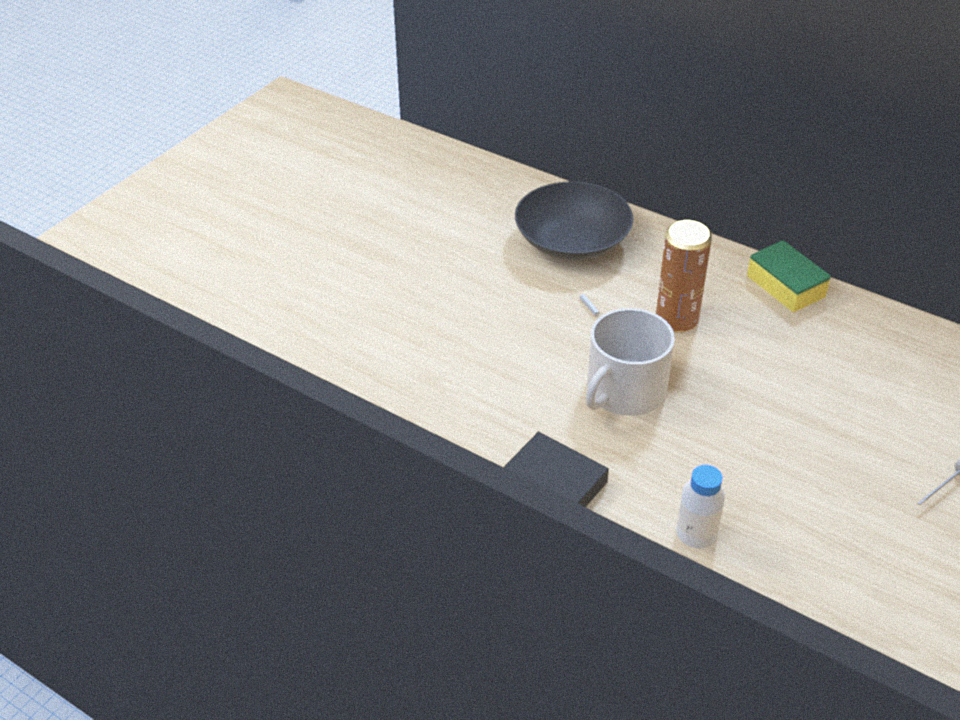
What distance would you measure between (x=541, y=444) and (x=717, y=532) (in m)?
0.206

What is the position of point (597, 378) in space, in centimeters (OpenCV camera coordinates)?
(12.7, 2.0, 130.0)

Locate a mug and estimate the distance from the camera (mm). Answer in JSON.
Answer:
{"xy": [625, 378], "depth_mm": 1315}

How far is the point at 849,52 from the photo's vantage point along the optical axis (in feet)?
5.488

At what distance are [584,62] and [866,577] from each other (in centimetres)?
104.3

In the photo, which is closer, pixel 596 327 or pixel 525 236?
pixel 596 327

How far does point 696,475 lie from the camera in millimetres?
1174

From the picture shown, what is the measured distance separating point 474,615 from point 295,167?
0.950 metres

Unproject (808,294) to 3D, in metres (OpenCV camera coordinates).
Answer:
(0.401, -0.080, 1.469)

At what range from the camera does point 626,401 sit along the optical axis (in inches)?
52.69

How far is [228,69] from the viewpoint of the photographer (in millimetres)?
3093

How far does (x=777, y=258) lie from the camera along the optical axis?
1.500 m

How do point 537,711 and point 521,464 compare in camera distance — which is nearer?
point 537,711

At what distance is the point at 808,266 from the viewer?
1488 mm

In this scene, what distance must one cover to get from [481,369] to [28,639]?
0.796 meters

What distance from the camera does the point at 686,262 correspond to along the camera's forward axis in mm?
1375

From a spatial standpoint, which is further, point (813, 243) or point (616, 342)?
point (813, 243)

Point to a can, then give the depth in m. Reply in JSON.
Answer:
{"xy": [683, 274], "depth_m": 1.387}

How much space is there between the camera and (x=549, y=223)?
1.604 metres
